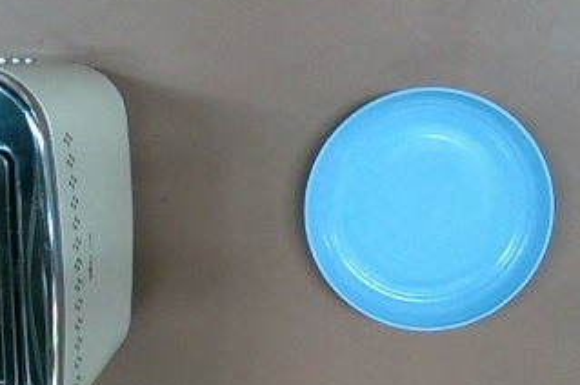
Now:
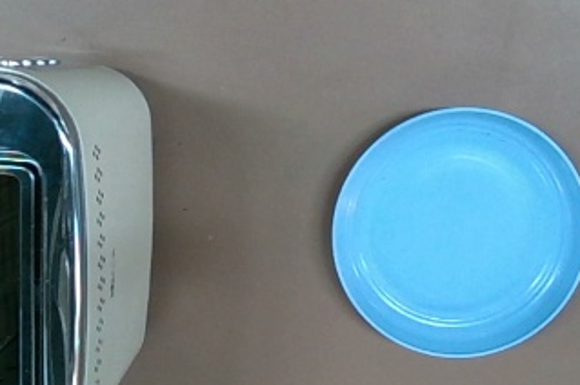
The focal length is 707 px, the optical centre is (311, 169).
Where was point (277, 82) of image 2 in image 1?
[245, 72]
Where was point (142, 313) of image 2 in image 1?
[126, 299]
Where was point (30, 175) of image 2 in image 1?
[3, 161]
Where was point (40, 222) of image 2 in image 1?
[15, 205]
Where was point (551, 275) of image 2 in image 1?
[519, 246]
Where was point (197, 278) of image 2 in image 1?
[178, 265]
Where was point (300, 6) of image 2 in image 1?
out of view
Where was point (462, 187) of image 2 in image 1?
[428, 166]
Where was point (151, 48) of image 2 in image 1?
[124, 45]
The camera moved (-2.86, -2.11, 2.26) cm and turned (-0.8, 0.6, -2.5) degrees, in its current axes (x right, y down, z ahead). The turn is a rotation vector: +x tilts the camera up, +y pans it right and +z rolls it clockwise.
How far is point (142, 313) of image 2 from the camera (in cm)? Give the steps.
In image 1: (126, 299)
Lens distortion: small
Corrected for the turn = (126, 299) rotated by (0.8, -0.6, 2.5) degrees = (113, 281)
Shift in y = 281 − 313 = -32 px
Pixels from centre = 281 − 169 = 112 px
Depth = (focal length × move down − pixels from centre × move ahead) ÷ shift = (707 × (-2.11) − 112 × 2.26) ÷ (-32) = (-1491.77 − 253.12) ÷ (-32) = -1744.89 ÷ (-32) = 54.5 cm
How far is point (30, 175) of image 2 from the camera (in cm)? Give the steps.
In image 1: (3, 161)
Lens distortion: small
Corrected for the turn = (3, 161) rotated by (0.8, -0.6, 2.5) degrees = (-5, 137)
Shift in y = 137 − 175 = -38 px
Pixels from centre = 137 − 169 = -32 px
Depth = (focal length × move down − pixels from centre × move ahead) ÷ shift = (707 × (-2.11) − (-32) × 2.26) ÷ (-38) = (-1491.77 − (-72.32)) ÷ (-38) = -1419.45 ÷ (-38) = 37.4 cm
